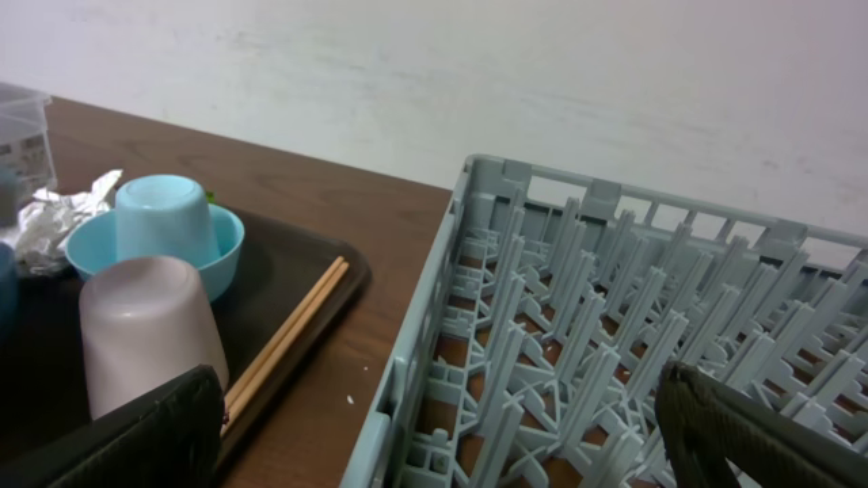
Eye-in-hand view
is the white cup at [149, 327] on the gripper's right side
Options: Yes | No
Answer: No
how far ahead along the gripper direction is the black tray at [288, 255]
Options: 301 millimeters | 170 millimeters
Answer: 301 millimeters
Where's the black tray relative to the claw, left or right?
Options: left | right
Answer: left
Determine if the end effector, advanced 400 millimeters along its pointing direction, would still be short of the light blue bowl at [91, 255].
Options: No | Yes
Answer: No
Is the target, the light blue bowl at [91, 255], left or right of where the fingers are?
Options: left | right
Answer: left
